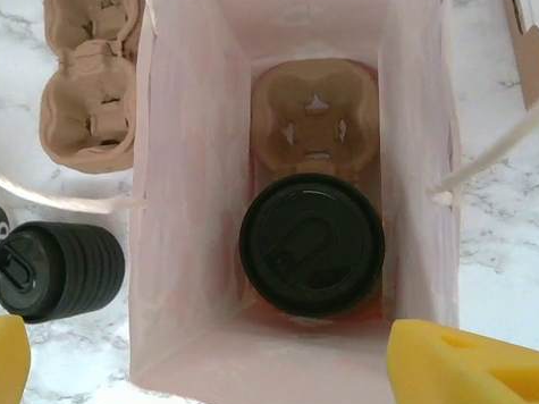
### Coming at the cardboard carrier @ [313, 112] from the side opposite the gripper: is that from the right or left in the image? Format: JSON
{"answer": "right"}

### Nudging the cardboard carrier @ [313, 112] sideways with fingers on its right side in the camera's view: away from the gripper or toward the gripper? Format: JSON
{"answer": "toward the gripper"}

